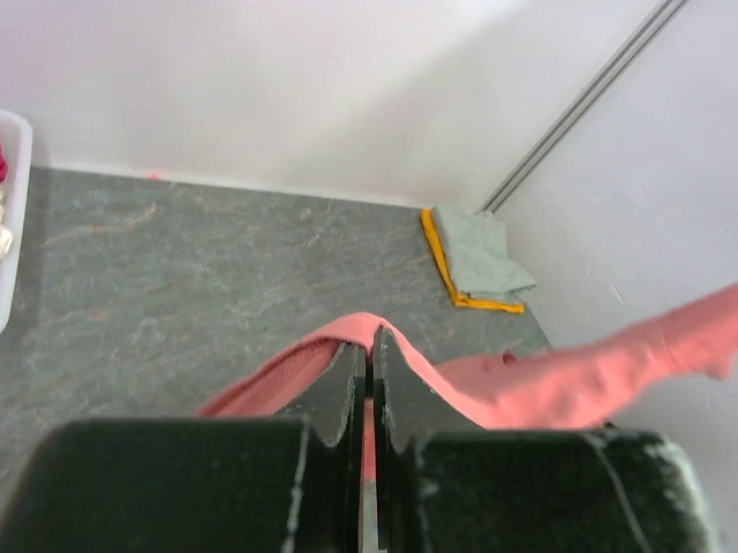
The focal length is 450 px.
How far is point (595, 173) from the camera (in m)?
0.947
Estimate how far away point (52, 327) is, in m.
0.542
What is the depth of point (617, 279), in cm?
90.8
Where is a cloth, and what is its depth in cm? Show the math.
Location: (467, 242)
Opposite edges: (455, 209), (502, 308)
Span in the image = √((502 - 455)² + (308 - 209)²) = 110 px
True span ≈ 24.0 cm
Depth = focal length × true span / span in the image = 450 × 24.0 / 110 = 98.2 cm
